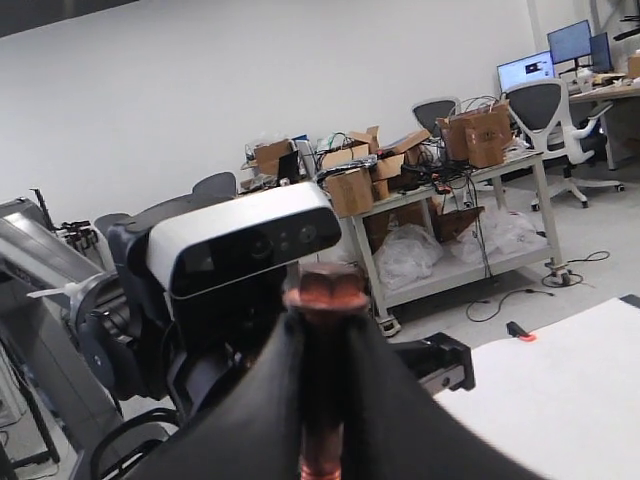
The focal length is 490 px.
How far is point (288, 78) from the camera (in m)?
3.80
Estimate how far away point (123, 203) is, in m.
3.73
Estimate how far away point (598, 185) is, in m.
3.62
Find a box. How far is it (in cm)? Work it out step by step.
Location: (350, 187)
Edges: (345, 172), (359, 213)
Apparent size = √((359 − 345)² + (213 − 172)²) = 43 px
Physical size ≈ 20.3 cm
Distance = focal length × physical size / apparent size = 490 × 20.3 / 43 = 231.3 cm
